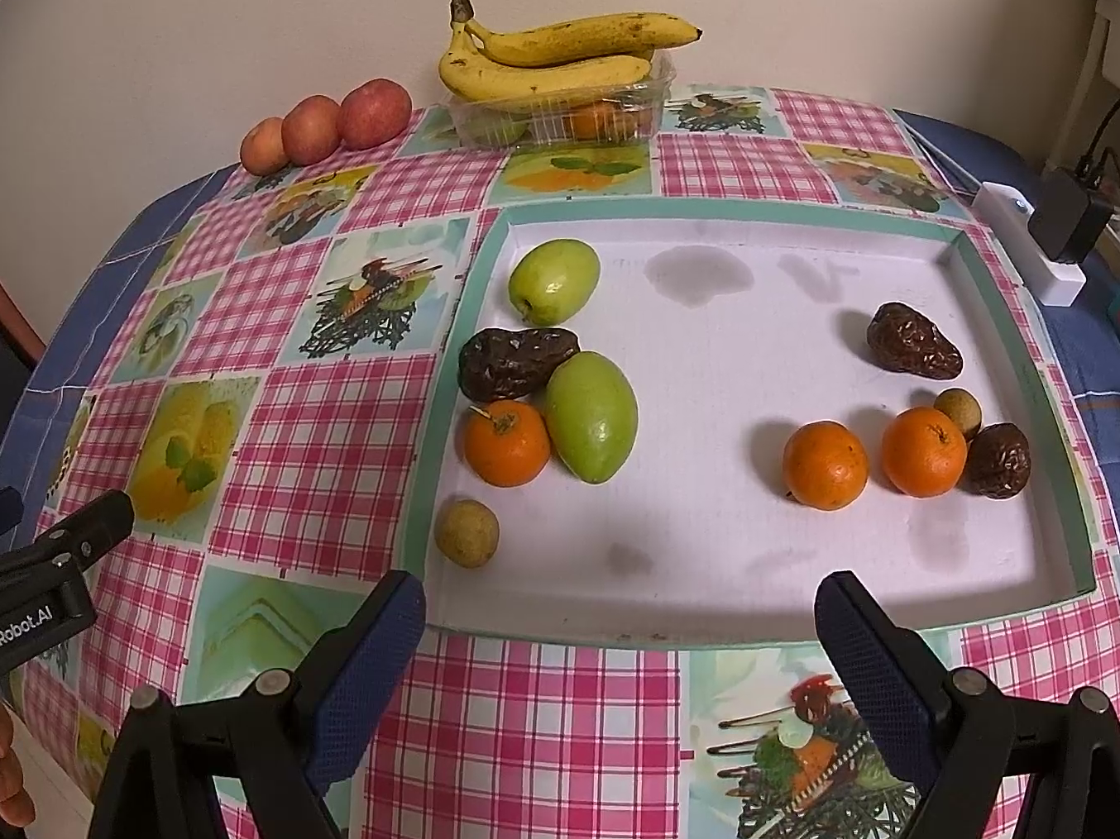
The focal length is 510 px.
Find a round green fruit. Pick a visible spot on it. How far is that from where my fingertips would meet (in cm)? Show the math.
Where the fingertips would meet: at (620, 575), depth: about 12.9 cm
Round green fruit: at (555, 279), depth: about 22.9 cm
Forward = object depth - fingertip depth = 22.9 - 12.9 = 10.0 cm
Right of the fingertips: about -3.0 cm
Down from the fingertips: about -11.0 cm
Straight-line distance = sqrt(forward^2 + right^2 + down^2) = sqrt(10.0^2 + (-3.0)^2 + (-11.0)^2) = 15.2 cm
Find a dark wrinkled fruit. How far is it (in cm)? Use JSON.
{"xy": [514, 362], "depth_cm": 21.2}
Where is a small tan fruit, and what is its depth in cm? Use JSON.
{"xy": [468, 534], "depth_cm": 18.4}
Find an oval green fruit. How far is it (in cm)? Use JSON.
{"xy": [592, 416], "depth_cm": 19.1}
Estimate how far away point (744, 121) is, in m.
0.384
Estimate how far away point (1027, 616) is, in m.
0.164
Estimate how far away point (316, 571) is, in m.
0.199
